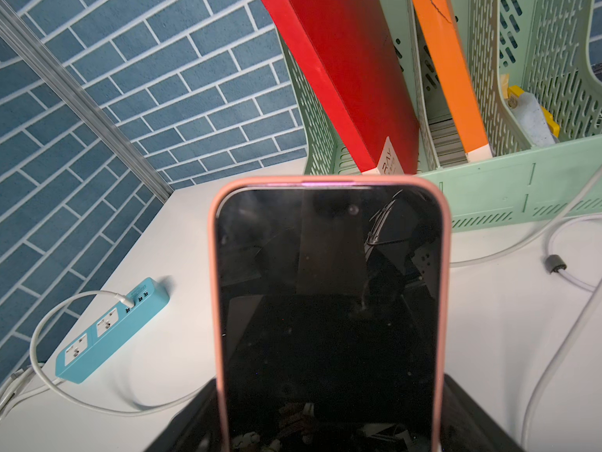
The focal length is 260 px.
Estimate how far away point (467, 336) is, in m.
0.243
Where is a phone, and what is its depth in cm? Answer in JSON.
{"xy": [330, 250], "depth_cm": 7.5}
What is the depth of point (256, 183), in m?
0.073
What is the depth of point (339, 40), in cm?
25.2
